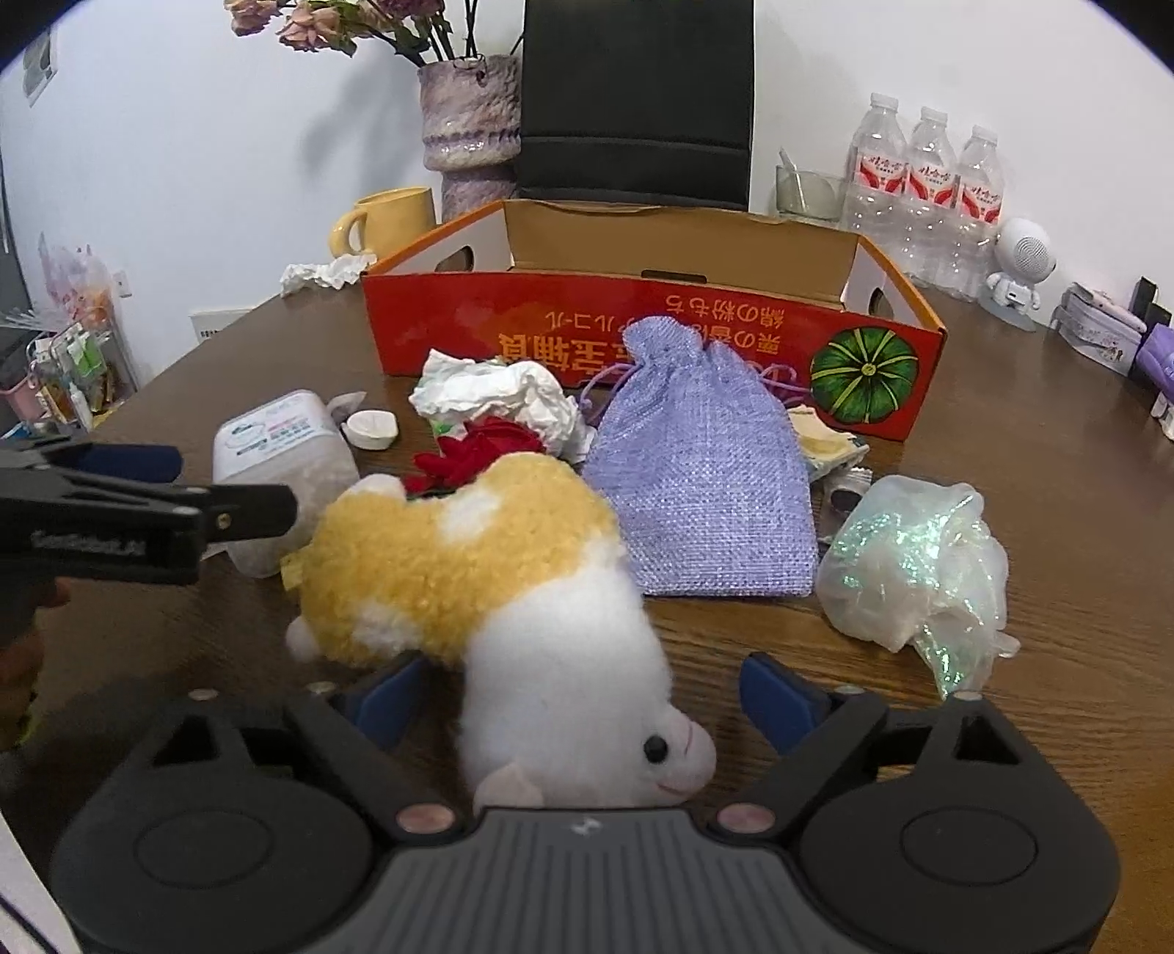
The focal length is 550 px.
- width of the purple cloth near 695,455?
- The purple cloth near 695,455: about 88 millimeters.
- Along the viewing direction, how far away is the purple cloth near 695,455?
- The camera is 204 millimeters from the purple cloth near 695,455.
- Which is further off, the orange cardboard box or the white tissue near 458,389?
- The orange cardboard box, I'd say.
- Length of the straight line joining the white tissue near 458,389 and the purple cloth near 695,455?
- Looks like 96 millimeters.
